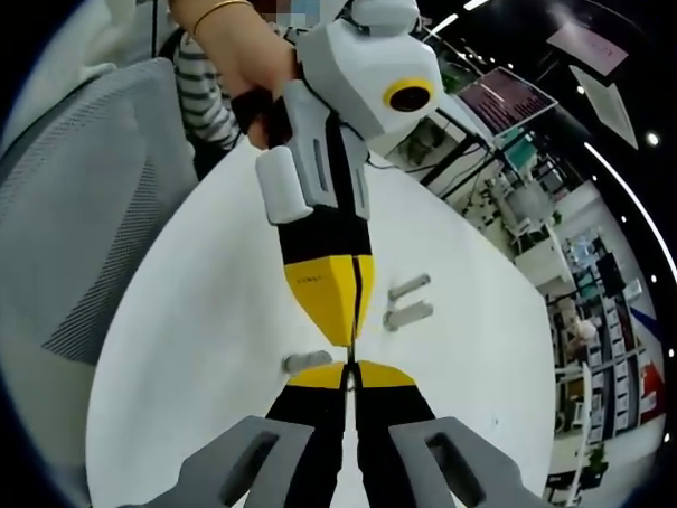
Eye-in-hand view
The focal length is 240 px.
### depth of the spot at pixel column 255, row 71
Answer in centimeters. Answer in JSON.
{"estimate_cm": 10.2}

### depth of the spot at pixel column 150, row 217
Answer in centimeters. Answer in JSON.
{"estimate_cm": 19.4}

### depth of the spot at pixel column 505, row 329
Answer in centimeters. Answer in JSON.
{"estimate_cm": 43.5}

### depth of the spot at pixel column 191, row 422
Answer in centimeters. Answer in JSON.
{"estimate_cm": 13.3}

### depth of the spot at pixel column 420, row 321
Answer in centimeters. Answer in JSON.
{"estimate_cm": 31.2}

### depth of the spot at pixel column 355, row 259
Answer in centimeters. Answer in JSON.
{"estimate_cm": 12.6}

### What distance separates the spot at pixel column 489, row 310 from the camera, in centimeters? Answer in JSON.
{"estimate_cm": 42.9}

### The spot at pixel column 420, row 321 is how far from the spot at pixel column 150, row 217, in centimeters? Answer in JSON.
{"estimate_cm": 36.4}

